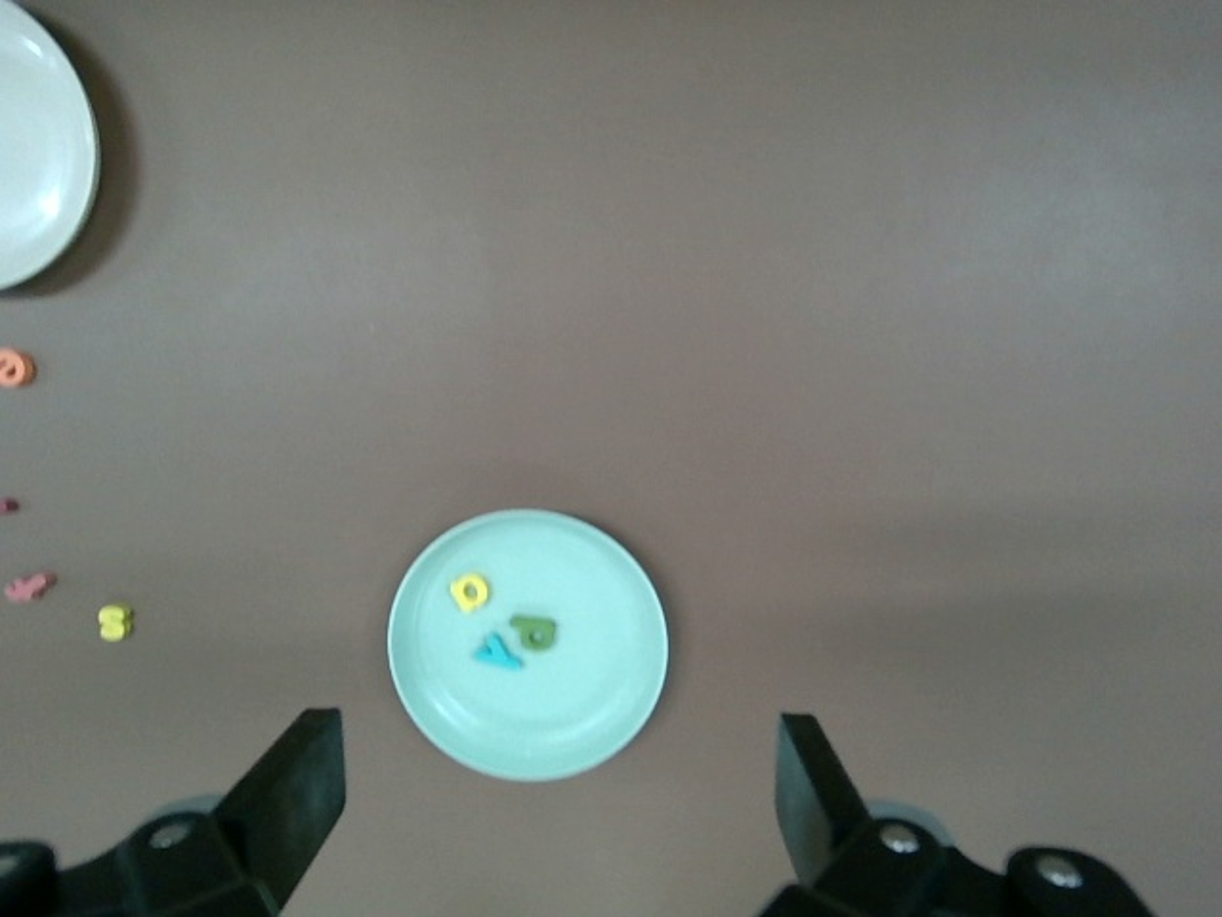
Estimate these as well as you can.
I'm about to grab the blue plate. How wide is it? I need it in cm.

19.8

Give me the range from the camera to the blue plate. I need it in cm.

54.3

